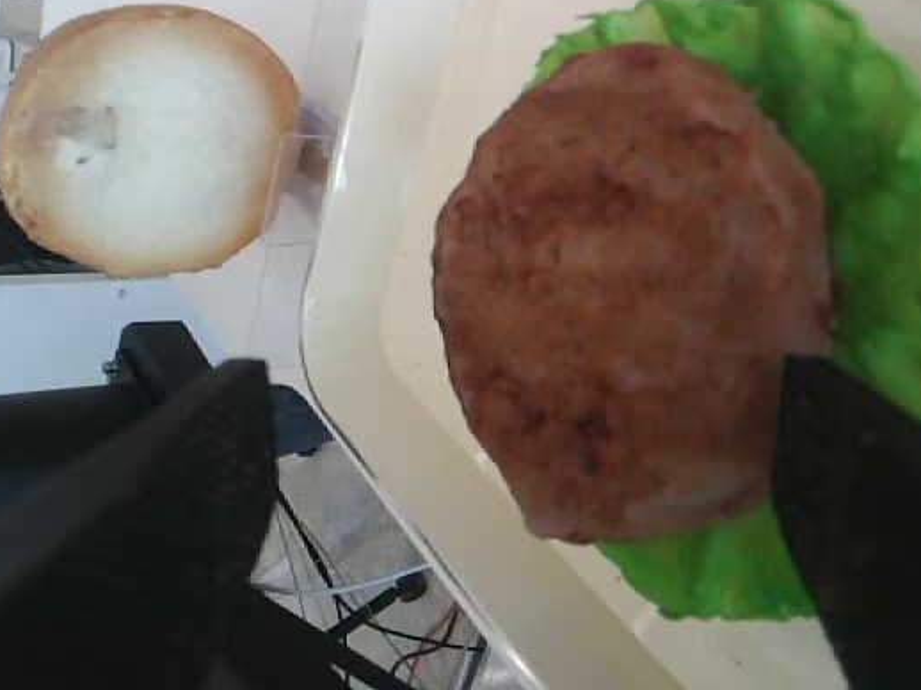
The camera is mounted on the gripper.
If the wrist turned the camera away from the lettuce, would it be turning left or right? left
The patty would vanish from the frame earliest under a pan in which direction, left or right? left
If the robot clears objects from right to left in the image, which does it pick first, the lettuce or the patty? the lettuce
